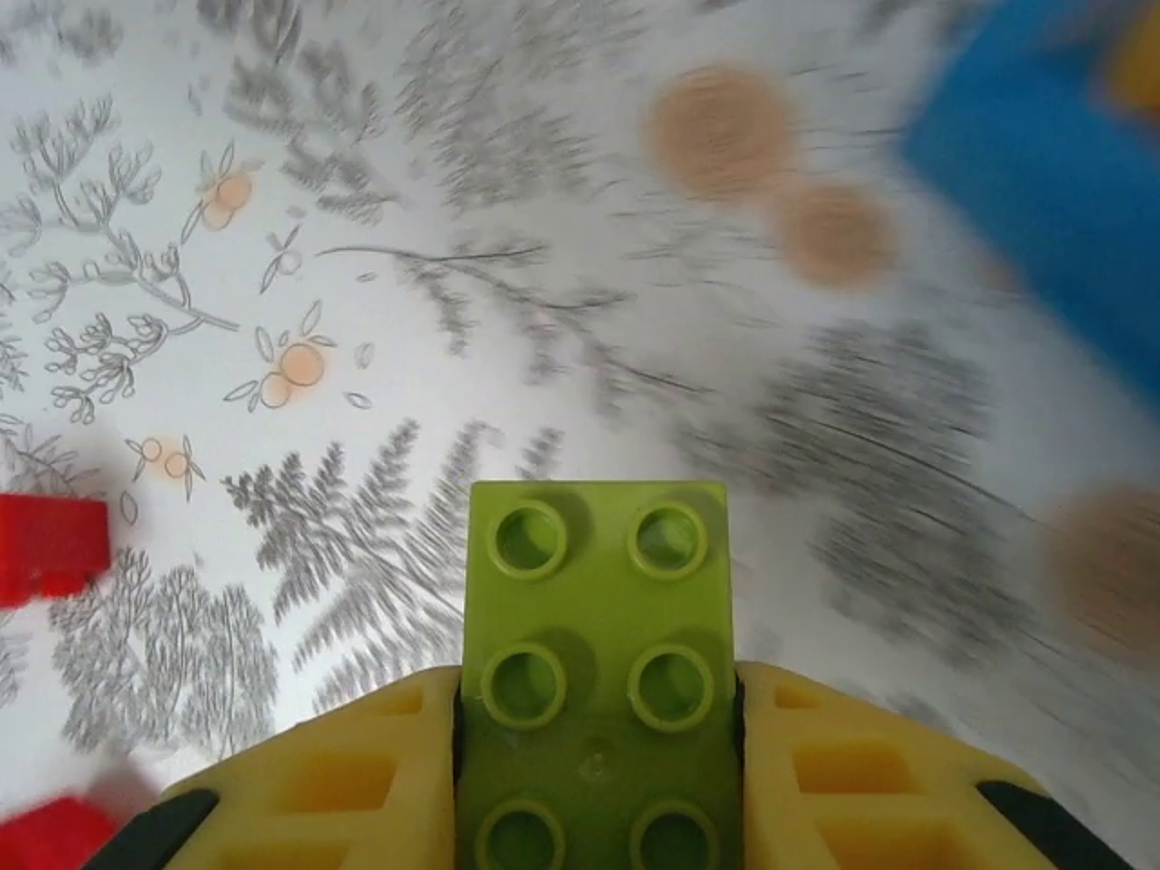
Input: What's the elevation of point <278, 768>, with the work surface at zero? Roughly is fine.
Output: 0.11 meters.
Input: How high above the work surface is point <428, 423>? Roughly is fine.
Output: 0.00 meters.
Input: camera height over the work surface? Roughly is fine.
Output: 0.18 meters.
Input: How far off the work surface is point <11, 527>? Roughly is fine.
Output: 0.03 meters.
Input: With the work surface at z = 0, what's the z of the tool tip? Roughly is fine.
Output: 0.08 meters.
